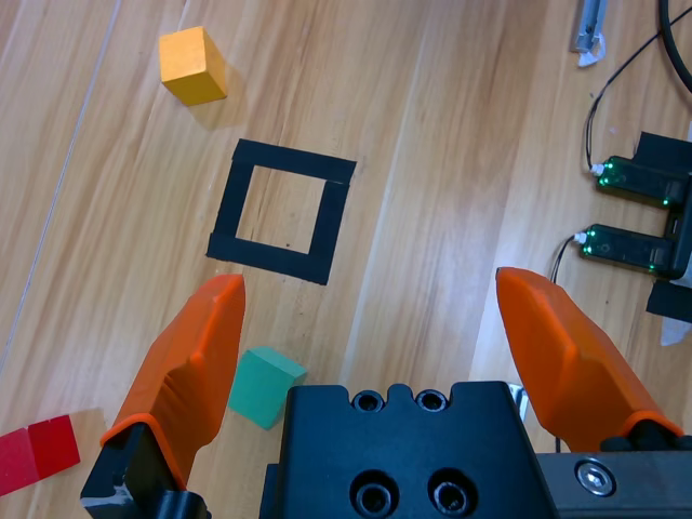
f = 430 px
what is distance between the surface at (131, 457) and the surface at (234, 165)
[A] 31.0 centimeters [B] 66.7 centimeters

[A]

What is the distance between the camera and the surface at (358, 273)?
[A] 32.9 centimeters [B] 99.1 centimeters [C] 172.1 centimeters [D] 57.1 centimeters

[A]

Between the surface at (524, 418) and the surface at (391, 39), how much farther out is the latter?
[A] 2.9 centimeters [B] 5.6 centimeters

[B]

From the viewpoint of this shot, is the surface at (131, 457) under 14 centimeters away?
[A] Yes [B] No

[A]

